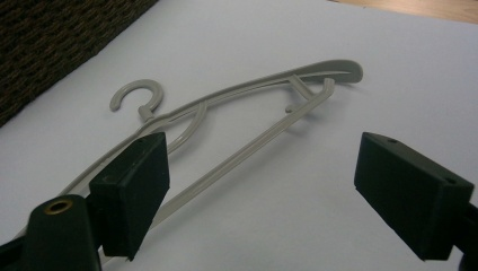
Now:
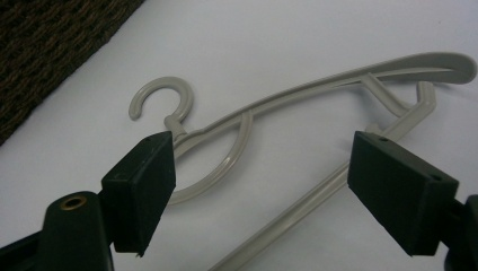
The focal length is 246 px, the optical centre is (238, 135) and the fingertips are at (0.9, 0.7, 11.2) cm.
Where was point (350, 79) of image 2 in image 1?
[280, 79]
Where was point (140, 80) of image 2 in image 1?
[121, 82]
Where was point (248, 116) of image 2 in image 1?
[203, 105]
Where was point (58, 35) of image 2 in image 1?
[55, 45]
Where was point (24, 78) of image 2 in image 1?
[22, 77]
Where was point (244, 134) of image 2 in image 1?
[197, 119]
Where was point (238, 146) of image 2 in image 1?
[191, 128]
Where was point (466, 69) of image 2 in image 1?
[357, 71]
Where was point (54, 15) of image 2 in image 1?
[55, 29]
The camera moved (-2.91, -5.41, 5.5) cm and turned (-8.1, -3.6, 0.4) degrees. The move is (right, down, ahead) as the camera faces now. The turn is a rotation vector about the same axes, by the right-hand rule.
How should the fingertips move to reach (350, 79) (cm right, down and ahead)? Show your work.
Match in image 1: (280, 79)
Lens distortion: small
With the camera's turn undone = (280, 79) rotated by (8.1, 3.6, -0.4) degrees = (298, 40)
Shift in x = 298 - 350 = -52 px
Pixels from centre = 298 - 238 = 60 px
Depth = (focal length * move right - pixels from centre * move ahead) / shift = (246 * (-2.91) - 60 * 5.5) / (-52) = (-715.86 - 330) / (-52) = -1045.86 / (-52) = 20.1 cm
Right of the camera = (x - centre x) * depth / focal length = (350 - 238) * 20.1 / 246 = 9.2 cm
Down from the camera = (y - centre y) * depth / focal length = (79 - 135) * 20.1 / 246 = -4.6 cm
Offset = (right, down, depth) - fingertips = (9.2, -4.6, 20.1) - (0.9, 0.7, 11.2) = (8.3, -5.3, 8.9) cm
Between the fingers? no
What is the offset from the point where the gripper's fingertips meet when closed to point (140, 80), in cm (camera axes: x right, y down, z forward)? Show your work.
Match in image 1: (121, 82)
Lens distortion: small
With the camera's turn undone = (121, 82) rotated by (8.1, 3.6, -0.4) degrees = (135, 47)
Shift in y = 47 - 80 = -33 px
Pixels from centre = 47 - 135 = -88 px
Depth = (focal length * move down - pixels from centre * move ahead) / shift = (246 * (-5.41) - (-88) * 5.5) / (-33) = (-1330.86 - (-484)) / (-33) = -846.86 / (-33) = 25.7 cm
Right of the camera = (x - centre x) * depth / focal length = (140 - 238) * 25.7 / 246 = -10.2 cm
Down from the camera = (y - centre y) * depth / focal length = (80 - 135) * 25.7 / 246 = -5.7 cm
Offset = (right, down, depth) - fingertips = (-10.2, -5.7, 25.7) - (0.9, 0.7, 11.2) = (-11.1, -6.4, 14.5) cm
Between the fingers? no
